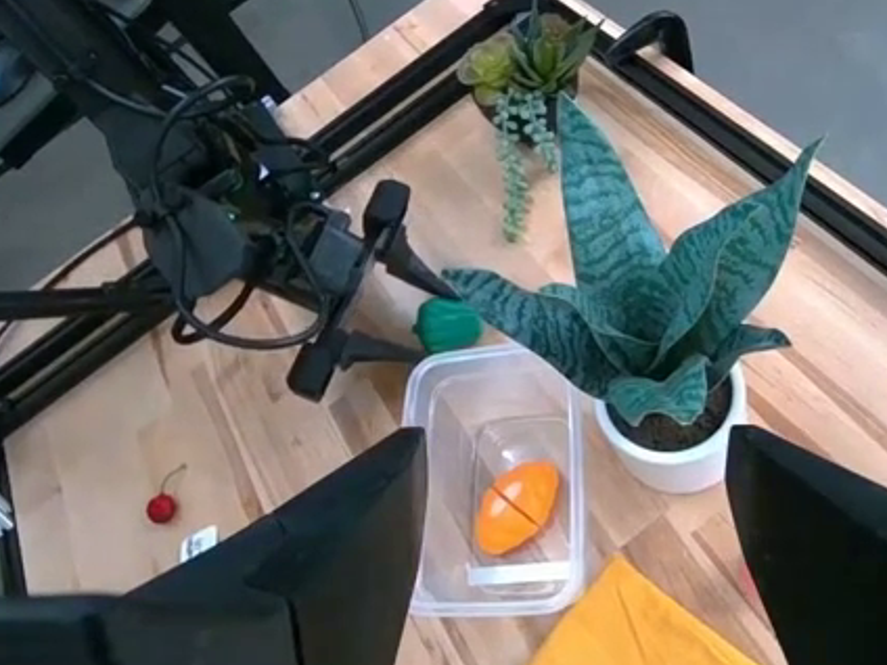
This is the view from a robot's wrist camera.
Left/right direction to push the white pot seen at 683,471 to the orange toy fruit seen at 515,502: left.
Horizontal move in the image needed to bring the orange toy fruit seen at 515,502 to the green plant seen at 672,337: right.
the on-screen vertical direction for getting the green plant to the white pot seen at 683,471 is down
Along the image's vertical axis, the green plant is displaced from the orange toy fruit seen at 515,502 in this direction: up.
